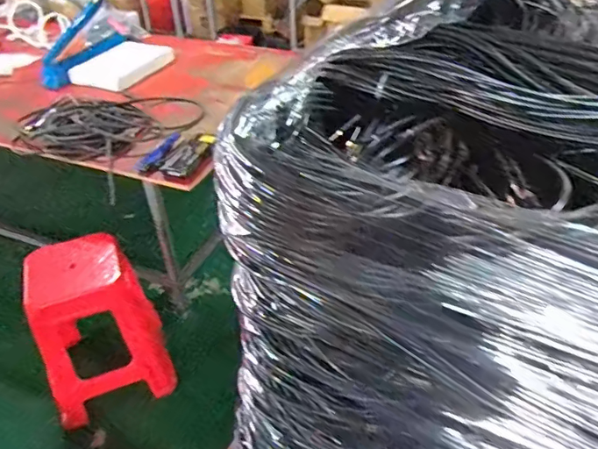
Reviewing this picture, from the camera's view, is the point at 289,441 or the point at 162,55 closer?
the point at 289,441

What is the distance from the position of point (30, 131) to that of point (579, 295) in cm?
176.5

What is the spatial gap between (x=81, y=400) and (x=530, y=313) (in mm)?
1576

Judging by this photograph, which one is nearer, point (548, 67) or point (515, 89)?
point (515, 89)

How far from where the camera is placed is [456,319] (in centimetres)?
72.7

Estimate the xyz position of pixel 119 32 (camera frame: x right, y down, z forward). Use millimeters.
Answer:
(-899, -960, 2501)

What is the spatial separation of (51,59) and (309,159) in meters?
1.874

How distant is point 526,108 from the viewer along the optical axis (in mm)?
810

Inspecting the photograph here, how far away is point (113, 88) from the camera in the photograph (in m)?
2.171

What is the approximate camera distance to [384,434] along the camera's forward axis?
0.936m

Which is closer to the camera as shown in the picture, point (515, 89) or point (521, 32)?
point (515, 89)

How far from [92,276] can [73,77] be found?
3.330 feet

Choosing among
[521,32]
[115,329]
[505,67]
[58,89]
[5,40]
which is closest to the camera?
[505,67]

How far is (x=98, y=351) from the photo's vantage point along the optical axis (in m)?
1.681

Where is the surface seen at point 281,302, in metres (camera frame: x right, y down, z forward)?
(-0.030, 0.129, 0.823)

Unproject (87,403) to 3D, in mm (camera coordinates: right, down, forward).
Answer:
(-751, 636, 1768)

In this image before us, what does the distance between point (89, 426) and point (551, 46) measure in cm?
185.2

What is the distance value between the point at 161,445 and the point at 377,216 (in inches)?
73.84

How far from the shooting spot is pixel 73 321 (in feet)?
5.244

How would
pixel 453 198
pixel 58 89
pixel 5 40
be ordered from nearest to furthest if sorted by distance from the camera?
pixel 453 198 < pixel 58 89 < pixel 5 40

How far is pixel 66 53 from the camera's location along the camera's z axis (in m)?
2.121

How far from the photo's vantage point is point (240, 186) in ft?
2.219

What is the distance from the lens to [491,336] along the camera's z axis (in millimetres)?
706
